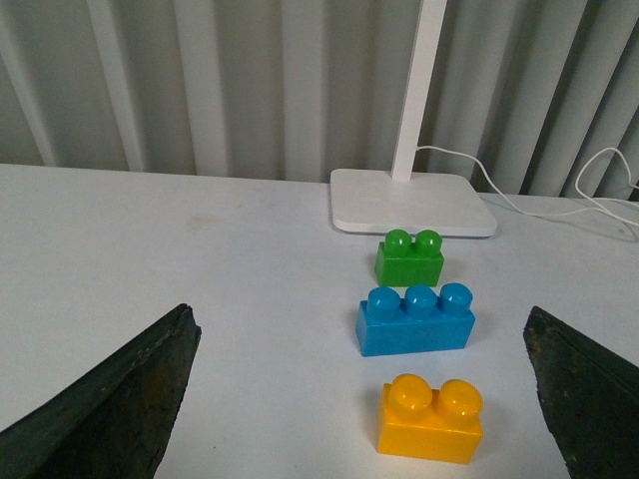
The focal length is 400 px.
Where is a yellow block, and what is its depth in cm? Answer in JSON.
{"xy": [426, 423], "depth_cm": 25.6}
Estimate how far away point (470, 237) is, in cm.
53.3
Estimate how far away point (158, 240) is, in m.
0.498
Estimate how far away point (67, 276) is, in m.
0.433
